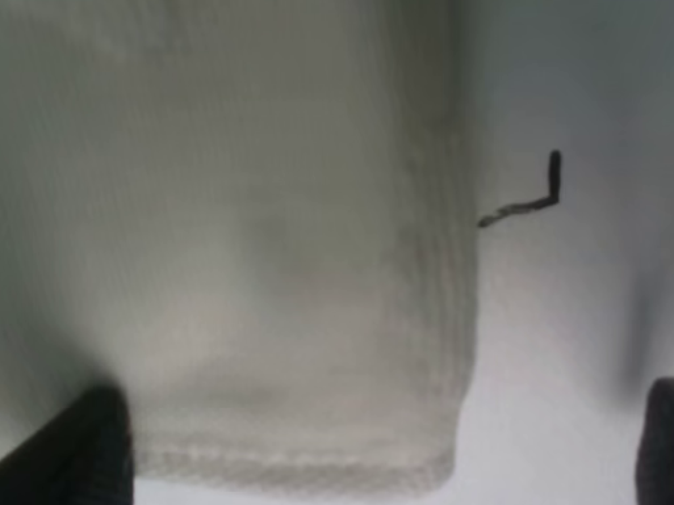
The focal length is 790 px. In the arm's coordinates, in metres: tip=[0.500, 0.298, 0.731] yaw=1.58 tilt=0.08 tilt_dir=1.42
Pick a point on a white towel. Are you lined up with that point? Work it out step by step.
White towel: pixel (197, 179)
Where the gripper would land: (368, 377)
Gap right in the picture ≈ -0.026 m
Gap up in the picture ≈ 0.034 m
Picture right, in the arm's axes = (cos(yaw), sin(yaw)) = (cos(1.58), sin(1.58)) = (-0.009, 1.000)
Picture up, in the arm's axes = (-sin(yaw), cos(yaw)) = (-1.000, -0.009)
Move = gap right · picture right + gap up · picture up = -0.026 · (-0.009, 1.000) + 0.034 · (-1.000, -0.009) = (-0.034, -0.026) m
Target = tip + move = (0.500, 0.298) + (-0.034, -0.026) = (0.466, 0.272) m
Length of the move = √((-0.034)² + (-0.026)²) = 0.043 m
Lined up (within 0.02 m)? 0.043 ≥ 0.02, so no
